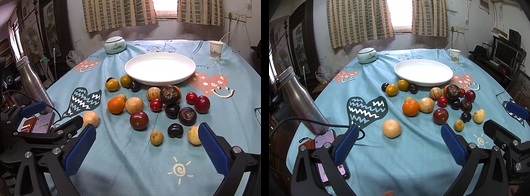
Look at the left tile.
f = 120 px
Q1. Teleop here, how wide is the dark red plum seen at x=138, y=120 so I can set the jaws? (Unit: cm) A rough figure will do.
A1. 4cm

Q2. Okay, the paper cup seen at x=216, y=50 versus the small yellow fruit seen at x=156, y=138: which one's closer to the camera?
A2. the small yellow fruit

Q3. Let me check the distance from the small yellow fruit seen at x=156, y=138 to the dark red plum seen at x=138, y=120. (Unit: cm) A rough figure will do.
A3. 5cm

